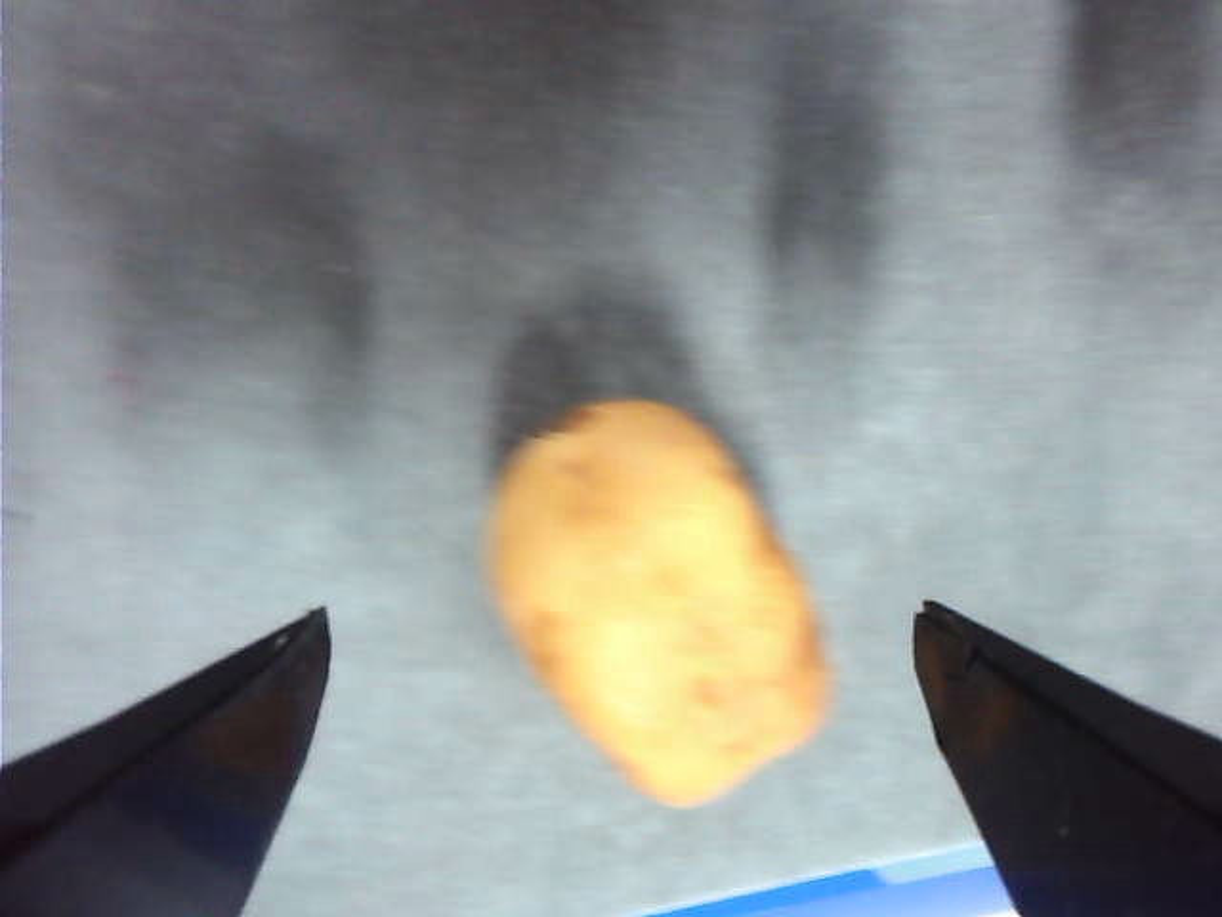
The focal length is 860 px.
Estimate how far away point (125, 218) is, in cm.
17.5
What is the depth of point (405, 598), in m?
0.204
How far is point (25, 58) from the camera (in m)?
0.165
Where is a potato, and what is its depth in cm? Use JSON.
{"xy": [652, 597], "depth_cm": 16.3}
